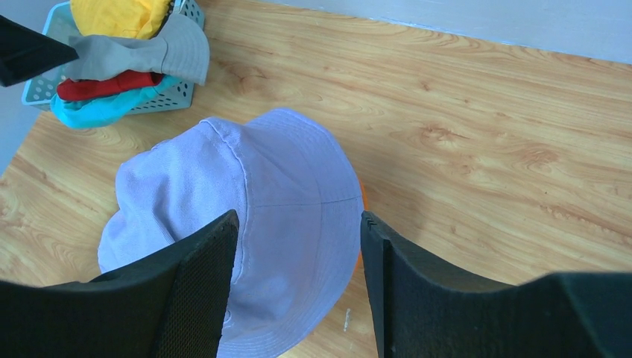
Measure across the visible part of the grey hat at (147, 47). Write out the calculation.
Physical size ≈ 16.2 cm
Edge pixels: (70, 45), (208, 49)
Size in pixels = √((208 - 70)² + (49 - 45)²) = 138 px
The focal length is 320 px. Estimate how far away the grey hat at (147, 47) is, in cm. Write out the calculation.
Distance = focal length · physical size / size in pixels = 320 · 16.2 / 138 = 37.6 cm
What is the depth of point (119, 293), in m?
0.056
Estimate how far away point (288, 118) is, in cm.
31.4
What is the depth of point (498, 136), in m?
0.394
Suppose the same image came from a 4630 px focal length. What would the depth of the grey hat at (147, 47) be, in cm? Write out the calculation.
Distance = focal length · physical size / size in pixels = 4630 · 16.2 / 138 = 543.5 cm
